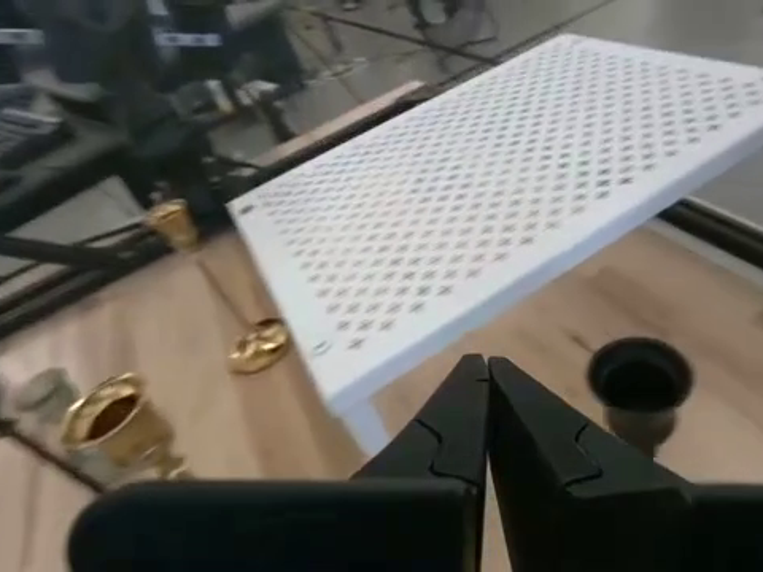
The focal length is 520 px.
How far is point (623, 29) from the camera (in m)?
3.13
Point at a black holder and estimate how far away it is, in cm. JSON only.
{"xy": [639, 371], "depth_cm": 17.4}
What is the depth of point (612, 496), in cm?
4.5
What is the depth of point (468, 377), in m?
0.09
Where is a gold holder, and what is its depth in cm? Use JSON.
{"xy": [116, 436], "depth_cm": 18.1}
